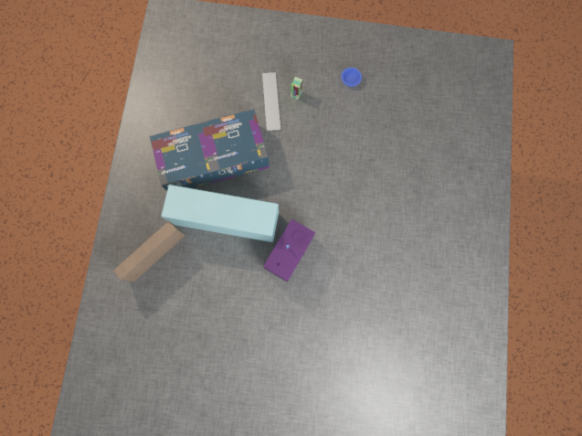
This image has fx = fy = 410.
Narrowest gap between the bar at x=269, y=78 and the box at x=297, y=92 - 32 mm
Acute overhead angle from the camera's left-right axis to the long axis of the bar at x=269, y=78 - 85°
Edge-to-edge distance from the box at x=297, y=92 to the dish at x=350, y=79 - 101 mm
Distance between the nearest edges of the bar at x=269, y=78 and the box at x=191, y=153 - 19 mm
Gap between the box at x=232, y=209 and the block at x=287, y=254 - 14 mm
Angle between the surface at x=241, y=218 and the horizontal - 0°
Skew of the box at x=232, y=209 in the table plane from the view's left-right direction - 10°
